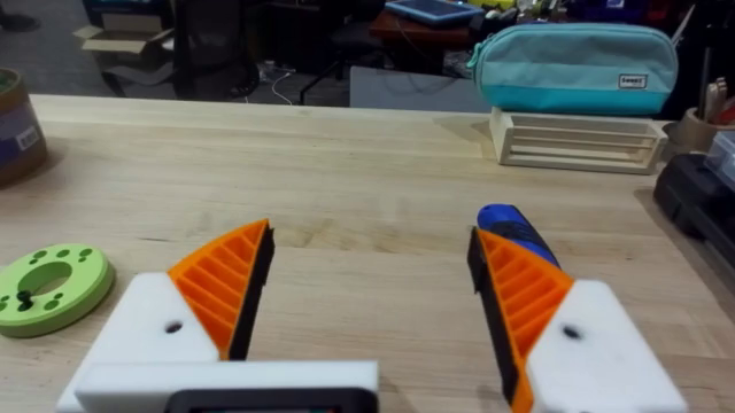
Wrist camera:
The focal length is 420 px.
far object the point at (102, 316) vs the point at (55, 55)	the point at (55, 55)
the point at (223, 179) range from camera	49.7 centimeters
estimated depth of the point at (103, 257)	36.8 centimeters
